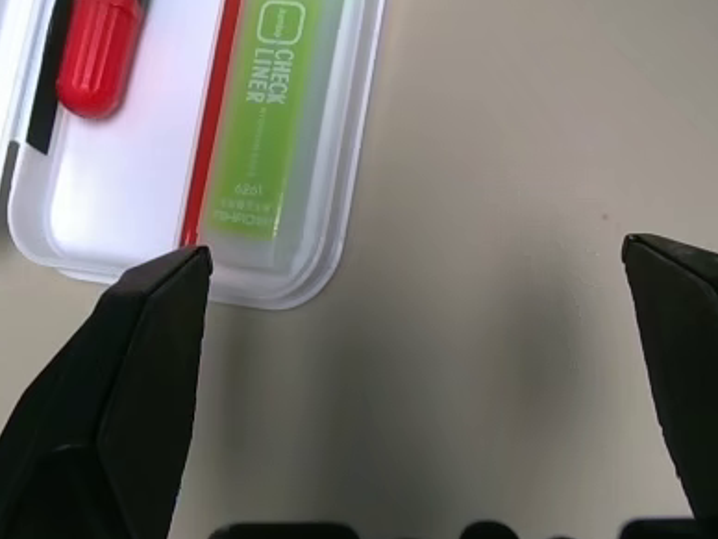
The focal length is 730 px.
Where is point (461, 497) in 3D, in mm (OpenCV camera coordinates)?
(24, 53, 174)

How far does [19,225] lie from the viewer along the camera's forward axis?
187 mm

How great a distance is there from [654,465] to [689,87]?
0.091m

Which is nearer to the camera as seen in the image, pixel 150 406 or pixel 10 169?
pixel 150 406

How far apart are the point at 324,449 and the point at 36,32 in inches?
5.13

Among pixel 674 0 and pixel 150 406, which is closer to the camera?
pixel 150 406

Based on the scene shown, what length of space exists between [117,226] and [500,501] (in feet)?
0.386

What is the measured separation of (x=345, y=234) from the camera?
18.6cm

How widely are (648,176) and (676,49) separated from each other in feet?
0.111

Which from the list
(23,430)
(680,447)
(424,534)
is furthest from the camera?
(424,534)

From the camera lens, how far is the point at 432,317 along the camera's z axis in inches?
7.12

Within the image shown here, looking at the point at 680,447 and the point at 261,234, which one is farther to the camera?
the point at 261,234

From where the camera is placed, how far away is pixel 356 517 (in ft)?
0.581

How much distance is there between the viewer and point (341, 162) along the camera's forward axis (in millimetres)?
188

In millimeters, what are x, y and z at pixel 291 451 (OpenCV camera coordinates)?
(-17, 44, 181)

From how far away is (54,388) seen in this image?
84mm

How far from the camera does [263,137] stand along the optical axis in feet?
0.592

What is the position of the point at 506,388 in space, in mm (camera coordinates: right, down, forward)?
(35, 28, 176)

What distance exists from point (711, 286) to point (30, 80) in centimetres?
16.9

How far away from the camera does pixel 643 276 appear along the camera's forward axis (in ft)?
0.367

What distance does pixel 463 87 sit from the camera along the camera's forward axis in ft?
0.614

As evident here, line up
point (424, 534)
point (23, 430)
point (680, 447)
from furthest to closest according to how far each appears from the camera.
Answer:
point (424, 534)
point (680, 447)
point (23, 430)
